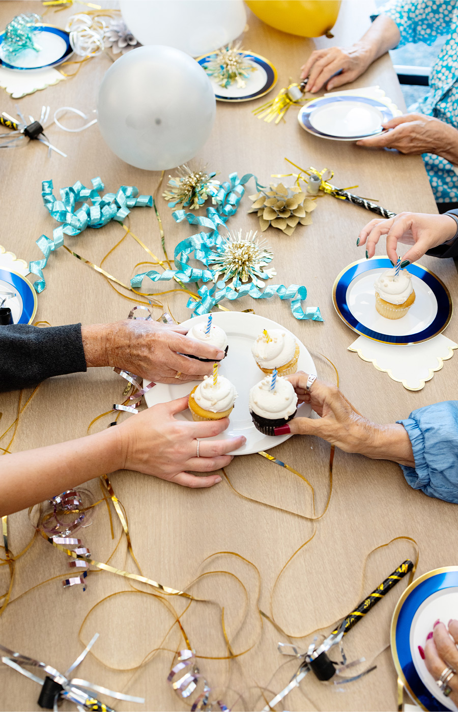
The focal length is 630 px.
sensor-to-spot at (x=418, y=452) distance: 91 cm
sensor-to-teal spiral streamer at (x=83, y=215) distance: 122 cm
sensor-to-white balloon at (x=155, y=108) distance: 111 cm
